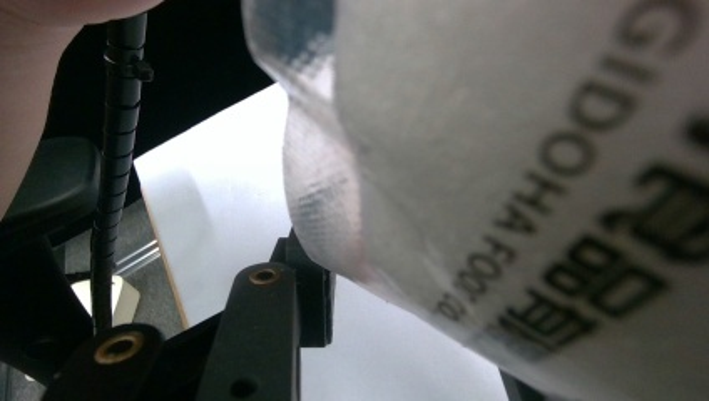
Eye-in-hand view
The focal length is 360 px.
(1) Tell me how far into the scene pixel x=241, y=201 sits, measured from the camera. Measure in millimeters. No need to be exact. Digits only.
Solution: 309
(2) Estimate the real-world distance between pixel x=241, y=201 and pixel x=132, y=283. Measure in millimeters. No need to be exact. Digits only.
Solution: 1107
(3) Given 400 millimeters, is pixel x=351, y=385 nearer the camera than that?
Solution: Yes
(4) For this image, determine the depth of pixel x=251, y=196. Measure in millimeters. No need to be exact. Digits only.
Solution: 309
